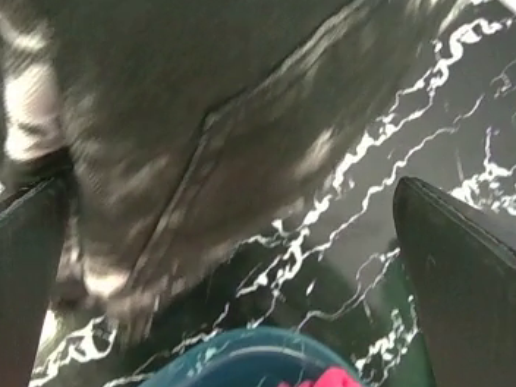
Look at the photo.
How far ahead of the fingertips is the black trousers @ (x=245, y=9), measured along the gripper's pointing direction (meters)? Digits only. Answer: 0.009
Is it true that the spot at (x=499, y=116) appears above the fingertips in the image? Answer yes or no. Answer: yes
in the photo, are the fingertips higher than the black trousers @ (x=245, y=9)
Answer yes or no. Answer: no
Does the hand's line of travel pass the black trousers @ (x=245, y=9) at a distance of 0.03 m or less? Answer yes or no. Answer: no
